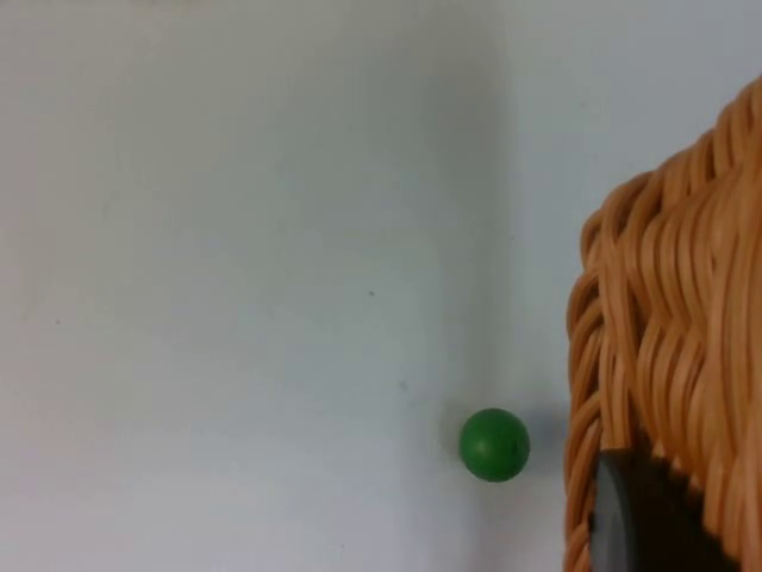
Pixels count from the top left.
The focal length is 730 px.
the small green ball at pixel <493, 437>_width ... 4.3 cm
distance camera to the small green ball at pixel <493, 437> ... 44.3 cm
